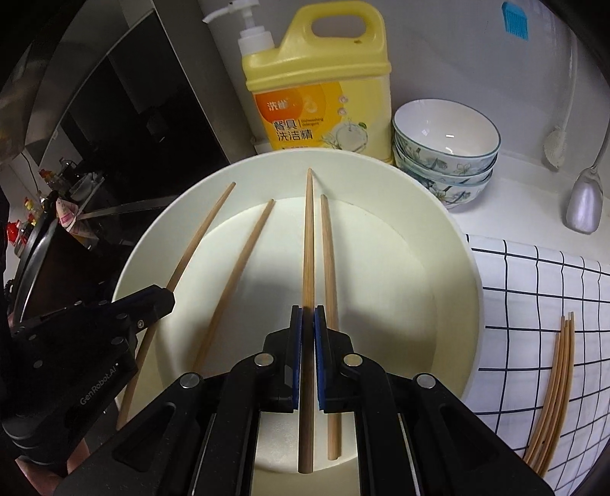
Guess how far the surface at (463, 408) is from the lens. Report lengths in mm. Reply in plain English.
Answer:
48 mm from the camera.
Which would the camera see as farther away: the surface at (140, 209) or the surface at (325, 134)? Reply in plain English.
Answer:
That's the surface at (140, 209).
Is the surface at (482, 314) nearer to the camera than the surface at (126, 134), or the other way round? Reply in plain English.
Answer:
It looks like the surface at (482, 314) is nearer.
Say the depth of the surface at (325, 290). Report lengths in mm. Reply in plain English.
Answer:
185 mm or so.
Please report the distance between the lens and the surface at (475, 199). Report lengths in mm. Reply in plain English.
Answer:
236 mm, roughly.
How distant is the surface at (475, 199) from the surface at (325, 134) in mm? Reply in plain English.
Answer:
Just about 206 mm.
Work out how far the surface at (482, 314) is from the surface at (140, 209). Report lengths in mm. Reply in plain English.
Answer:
Somewhere around 555 mm.
